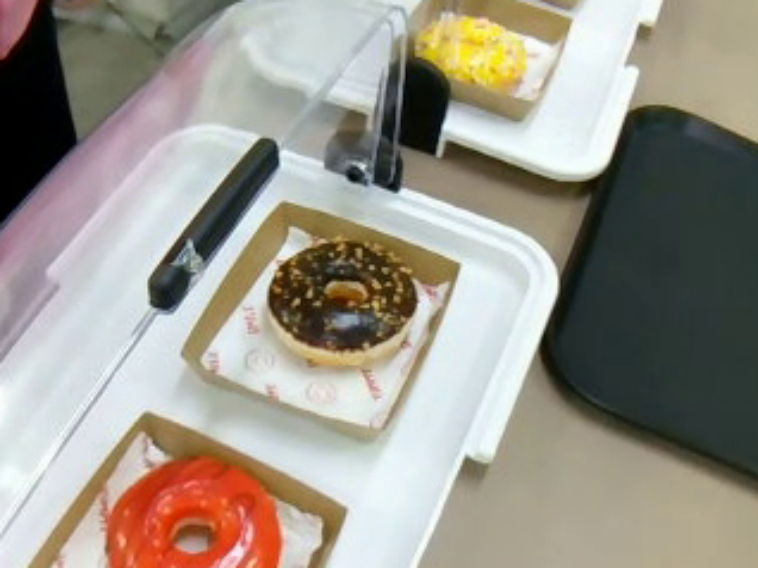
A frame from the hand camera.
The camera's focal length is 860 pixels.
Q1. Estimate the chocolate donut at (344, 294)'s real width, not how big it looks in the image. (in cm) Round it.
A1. ~9 cm

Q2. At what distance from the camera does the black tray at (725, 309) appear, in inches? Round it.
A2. ~23 in

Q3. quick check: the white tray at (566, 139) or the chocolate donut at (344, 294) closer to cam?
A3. the chocolate donut

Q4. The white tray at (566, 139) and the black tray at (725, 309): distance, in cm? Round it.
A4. ~19 cm

